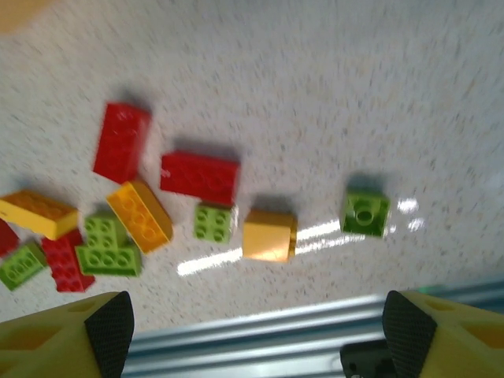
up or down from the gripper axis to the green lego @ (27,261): Down
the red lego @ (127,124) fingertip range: 20.8 centimeters
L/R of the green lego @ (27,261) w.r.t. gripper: Left
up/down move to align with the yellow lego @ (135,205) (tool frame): 5.9 centimeters down
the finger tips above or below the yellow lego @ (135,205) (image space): Below
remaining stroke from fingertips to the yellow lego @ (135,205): 17.1 centimeters
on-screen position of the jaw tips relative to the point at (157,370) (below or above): Above
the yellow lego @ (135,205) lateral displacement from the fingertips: 10.6 centimeters to the left
